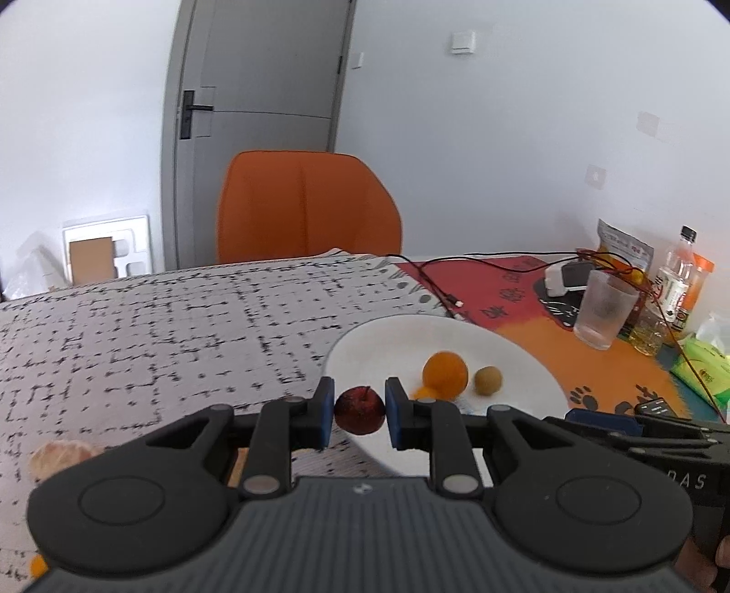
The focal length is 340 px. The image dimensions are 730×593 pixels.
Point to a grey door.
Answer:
(256, 119)

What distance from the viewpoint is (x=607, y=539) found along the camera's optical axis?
35mm

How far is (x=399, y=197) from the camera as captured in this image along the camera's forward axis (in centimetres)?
128.0

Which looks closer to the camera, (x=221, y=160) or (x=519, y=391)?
(x=519, y=391)

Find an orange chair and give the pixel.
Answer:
[305, 205]

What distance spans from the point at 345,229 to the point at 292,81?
109.1cm

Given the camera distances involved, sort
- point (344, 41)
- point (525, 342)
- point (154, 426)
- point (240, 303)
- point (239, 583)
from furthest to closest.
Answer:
1. point (344, 41)
2. point (525, 342)
3. point (240, 303)
4. point (154, 426)
5. point (239, 583)

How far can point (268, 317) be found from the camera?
363 mm

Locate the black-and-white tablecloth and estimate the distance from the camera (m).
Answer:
(159,329), 0.309 m

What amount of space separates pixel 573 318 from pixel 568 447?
0.535 m

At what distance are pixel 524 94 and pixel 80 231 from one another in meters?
1.811

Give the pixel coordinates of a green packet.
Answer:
(703,365)

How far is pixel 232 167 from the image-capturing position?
0.634 meters

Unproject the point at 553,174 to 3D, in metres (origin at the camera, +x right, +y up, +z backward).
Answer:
(0.488, 0.333, -0.724)

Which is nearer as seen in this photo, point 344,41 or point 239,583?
point 239,583

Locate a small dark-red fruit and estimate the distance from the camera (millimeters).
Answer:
[360, 409], 129 millimeters

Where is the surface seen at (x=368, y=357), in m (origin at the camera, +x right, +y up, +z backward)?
(0.006, -0.046, -0.291)

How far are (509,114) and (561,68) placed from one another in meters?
0.222

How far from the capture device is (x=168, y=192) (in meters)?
1.326

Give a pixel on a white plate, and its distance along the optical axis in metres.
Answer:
[378, 346], 0.304 metres

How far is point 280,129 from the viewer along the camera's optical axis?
1472mm

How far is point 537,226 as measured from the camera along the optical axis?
2.620ft

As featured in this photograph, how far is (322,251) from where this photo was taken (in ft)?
2.698
